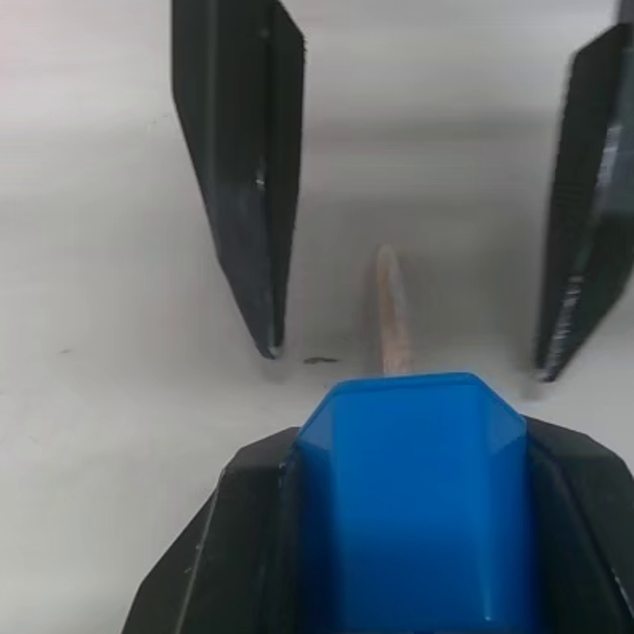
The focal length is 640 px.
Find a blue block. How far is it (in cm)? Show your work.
Location: (419, 538)
Edge pixels: (407, 378), (421, 632)
Size in pixels = √((421 - 407)² + (632 - 378)²) = 254 px
True size ≈ 3.0 cm
Depth = focal length · true size / size in pixels = 640 · 3.0 / 254 = 7.6 cm
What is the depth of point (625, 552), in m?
0.064
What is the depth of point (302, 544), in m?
0.076
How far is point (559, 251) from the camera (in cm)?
9.6
